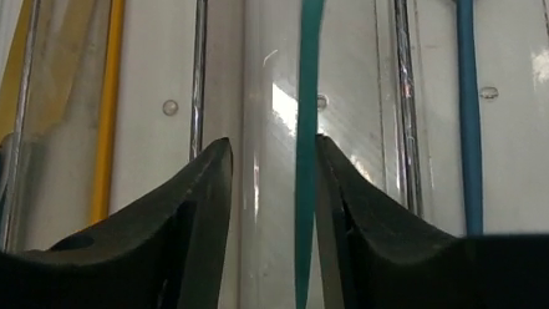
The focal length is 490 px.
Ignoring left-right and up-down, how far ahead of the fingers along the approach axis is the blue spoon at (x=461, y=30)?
approximately 83 millimetres
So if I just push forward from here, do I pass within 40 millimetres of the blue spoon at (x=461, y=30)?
nope
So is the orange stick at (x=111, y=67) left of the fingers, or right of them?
left
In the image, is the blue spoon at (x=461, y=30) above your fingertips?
yep
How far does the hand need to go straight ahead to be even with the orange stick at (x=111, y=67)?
approximately 93 millimetres
